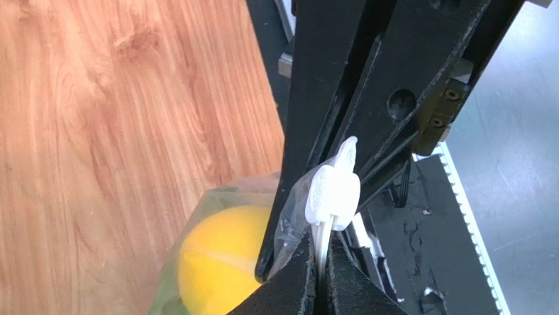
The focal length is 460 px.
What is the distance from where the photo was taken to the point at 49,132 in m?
0.401

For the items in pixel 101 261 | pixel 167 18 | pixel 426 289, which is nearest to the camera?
pixel 101 261

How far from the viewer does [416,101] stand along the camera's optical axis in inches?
5.23

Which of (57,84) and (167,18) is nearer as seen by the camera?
(57,84)

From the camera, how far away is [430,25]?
121 millimetres

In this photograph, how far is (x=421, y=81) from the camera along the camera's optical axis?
0.130 m

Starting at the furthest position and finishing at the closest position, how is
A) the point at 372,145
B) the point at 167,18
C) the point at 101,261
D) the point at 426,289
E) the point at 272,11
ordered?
the point at 272,11 → the point at 167,18 → the point at 426,289 → the point at 101,261 → the point at 372,145

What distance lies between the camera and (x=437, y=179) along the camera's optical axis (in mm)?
453

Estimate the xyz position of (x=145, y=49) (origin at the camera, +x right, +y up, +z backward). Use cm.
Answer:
(-12.3, 10.0, -44.8)

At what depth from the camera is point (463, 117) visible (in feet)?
1.612

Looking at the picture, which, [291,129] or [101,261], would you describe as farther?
[101,261]

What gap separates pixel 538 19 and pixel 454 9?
0.565 metres

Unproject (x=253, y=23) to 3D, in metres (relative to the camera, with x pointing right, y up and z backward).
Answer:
(-0.026, 0.140, -0.498)

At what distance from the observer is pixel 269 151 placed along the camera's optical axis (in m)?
0.434

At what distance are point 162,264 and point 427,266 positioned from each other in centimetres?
23.7

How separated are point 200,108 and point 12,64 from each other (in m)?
0.159

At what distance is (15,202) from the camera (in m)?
0.375

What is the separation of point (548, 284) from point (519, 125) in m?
0.179

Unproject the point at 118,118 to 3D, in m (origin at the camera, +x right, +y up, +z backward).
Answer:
(-0.139, 0.034, -0.418)

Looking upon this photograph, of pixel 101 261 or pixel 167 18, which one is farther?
pixel 167 18

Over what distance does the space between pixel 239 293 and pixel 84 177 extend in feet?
0.821

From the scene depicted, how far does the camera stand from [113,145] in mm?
407

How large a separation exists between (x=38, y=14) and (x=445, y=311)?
17.95 inches
